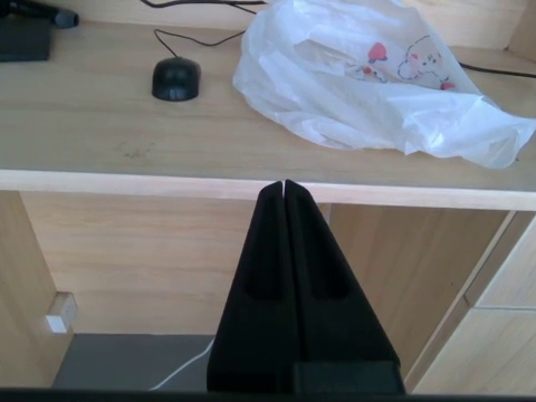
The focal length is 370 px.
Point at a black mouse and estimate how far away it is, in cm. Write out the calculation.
Location: (176, 72)
Edge pixels: (153, 77), (198, 81)
Span in pixels = √((198 − 153)² + (81 − 77)²) = 45 px
True span ≈ 4.8 cm
Depth = focal length × true span ÷ span in pixels = 370 × 4.8 ÷ 45 = 39.5 cm
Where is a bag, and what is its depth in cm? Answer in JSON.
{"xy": [345, 91], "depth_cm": 28.6}
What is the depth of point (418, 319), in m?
0.45
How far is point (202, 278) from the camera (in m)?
1.02
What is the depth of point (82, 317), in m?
1.12
